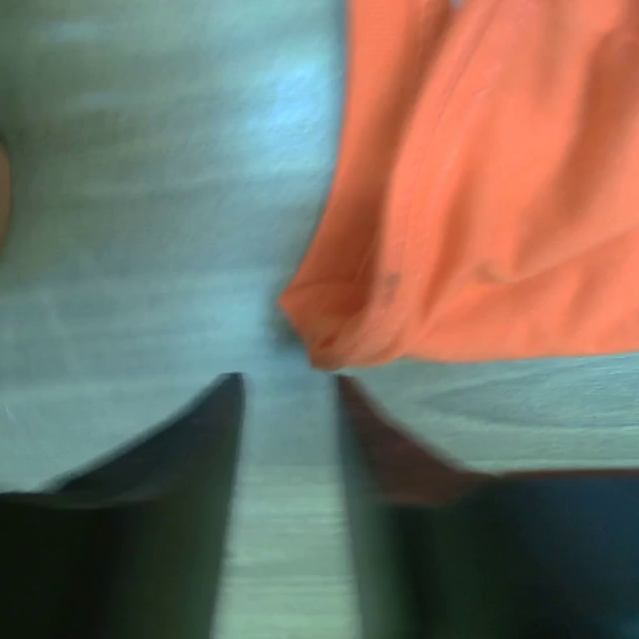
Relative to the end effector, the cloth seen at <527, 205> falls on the right.
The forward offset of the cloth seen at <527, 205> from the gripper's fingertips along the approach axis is 1.3 inches.
